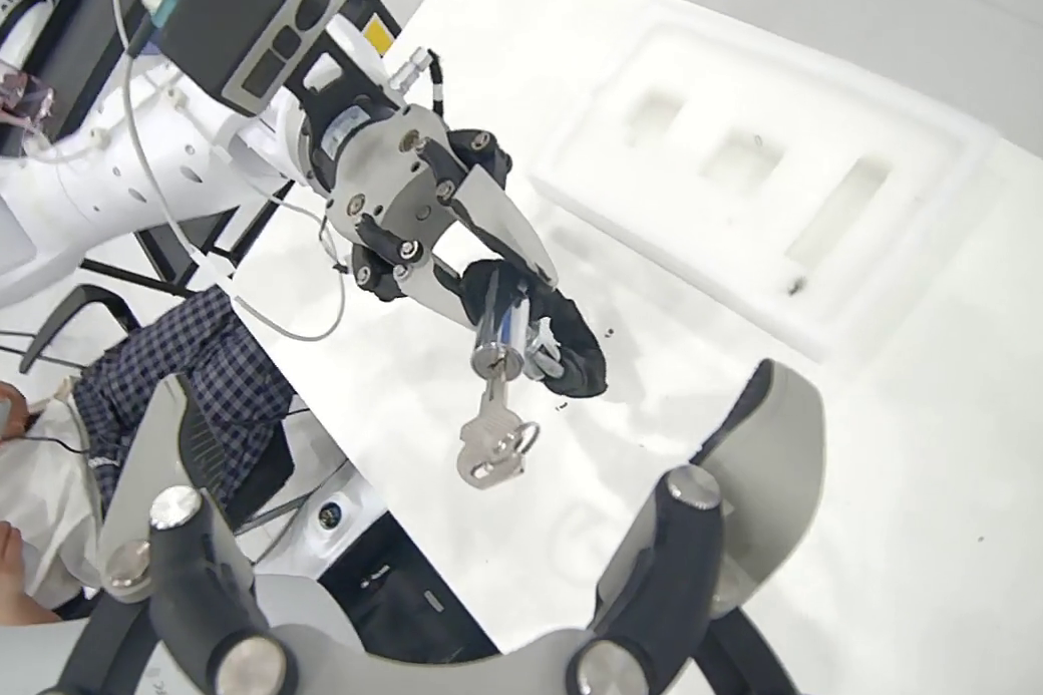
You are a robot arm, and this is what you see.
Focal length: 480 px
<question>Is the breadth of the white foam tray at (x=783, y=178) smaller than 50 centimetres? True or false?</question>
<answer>True</answer>
